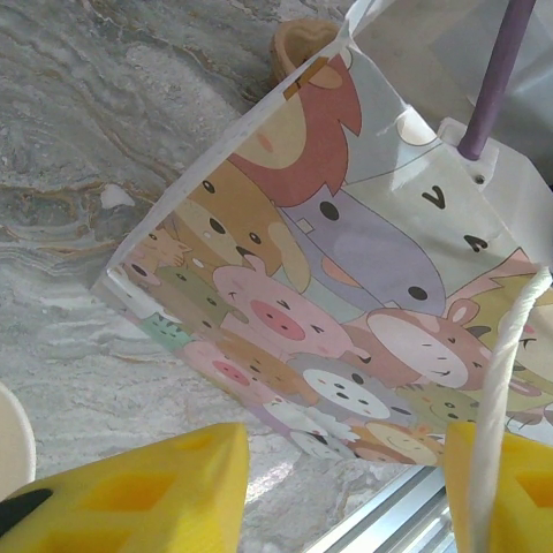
**Along the approach axis only, how far from the fingertips to the cartoon-animal bag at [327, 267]?
[A] 0.039m [B] 0.070m**
B

**How far is the cartoon-animal bag displaced vertically from the end effector's aim, in the end effector frame?**
0.009m up.

**How much lateral travel brings the tool tip in line with the cartoon-animal bag?**
0.006m to the left.

